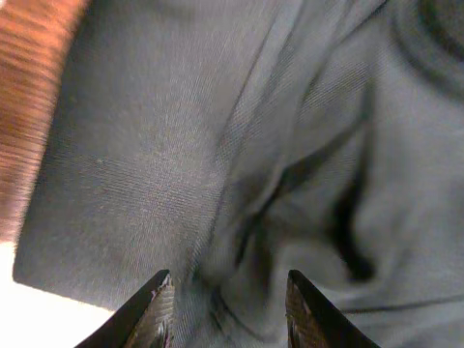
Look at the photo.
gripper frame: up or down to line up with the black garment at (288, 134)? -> up
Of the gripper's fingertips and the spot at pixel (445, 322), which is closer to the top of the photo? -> the gripper's fingertips
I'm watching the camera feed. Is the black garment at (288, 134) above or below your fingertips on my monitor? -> above
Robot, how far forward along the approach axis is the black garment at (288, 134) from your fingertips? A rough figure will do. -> 6cm
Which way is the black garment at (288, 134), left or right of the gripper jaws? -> right
